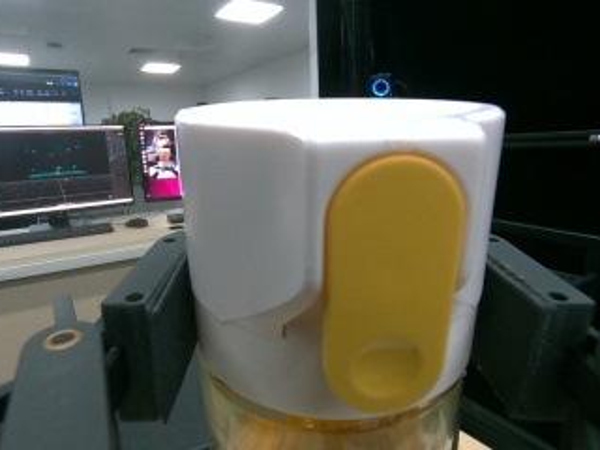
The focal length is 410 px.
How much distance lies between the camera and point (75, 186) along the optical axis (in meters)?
1.620

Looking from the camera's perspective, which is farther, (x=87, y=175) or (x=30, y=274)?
(x=87, y=175)

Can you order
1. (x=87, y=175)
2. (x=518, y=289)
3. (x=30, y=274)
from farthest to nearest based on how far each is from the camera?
(x=87, y=175)
(x=30, y=274)
(x=518, y=289)

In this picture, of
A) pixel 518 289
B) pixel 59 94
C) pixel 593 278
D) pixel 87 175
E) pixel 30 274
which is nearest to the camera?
pixel 518 289

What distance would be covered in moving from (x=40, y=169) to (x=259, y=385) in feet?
5.950

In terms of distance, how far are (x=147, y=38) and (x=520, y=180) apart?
146.18 inches

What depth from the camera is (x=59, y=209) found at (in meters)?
1.603

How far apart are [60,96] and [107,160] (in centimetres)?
244.9

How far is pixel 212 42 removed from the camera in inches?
155.27

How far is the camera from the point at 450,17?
1026 millimetres

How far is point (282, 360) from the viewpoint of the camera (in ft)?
0.210

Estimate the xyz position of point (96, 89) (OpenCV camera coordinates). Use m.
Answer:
(-1.861, -1.243, 3.688)

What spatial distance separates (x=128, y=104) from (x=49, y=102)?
64.7 centimetres

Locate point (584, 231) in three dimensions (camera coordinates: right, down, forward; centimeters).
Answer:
(61.7, 1.5, 88.7)

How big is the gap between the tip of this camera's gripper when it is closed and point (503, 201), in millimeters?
1047

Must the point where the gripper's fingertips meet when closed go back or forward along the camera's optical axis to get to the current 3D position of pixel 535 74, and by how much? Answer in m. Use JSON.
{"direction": "forward", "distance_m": 0.788}

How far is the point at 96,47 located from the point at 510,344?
4360 mm

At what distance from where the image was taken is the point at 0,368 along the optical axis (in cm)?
118.6

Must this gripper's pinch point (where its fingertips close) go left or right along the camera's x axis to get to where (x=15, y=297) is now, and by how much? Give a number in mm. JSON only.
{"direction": "left", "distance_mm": 842}

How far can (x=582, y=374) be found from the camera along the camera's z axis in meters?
0.065

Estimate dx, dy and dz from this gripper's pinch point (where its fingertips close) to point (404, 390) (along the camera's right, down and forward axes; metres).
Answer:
(0.008, 0.018, -0.050)

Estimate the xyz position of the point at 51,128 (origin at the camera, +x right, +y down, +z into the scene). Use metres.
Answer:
(-0.966, -0.375, 1.564)

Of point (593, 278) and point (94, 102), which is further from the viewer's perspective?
point (94, 102)

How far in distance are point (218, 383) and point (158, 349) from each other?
1.4 centimetres

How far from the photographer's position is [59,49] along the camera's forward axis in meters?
3.556

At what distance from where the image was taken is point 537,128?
3.008ft

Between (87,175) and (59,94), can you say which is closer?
(87,175)
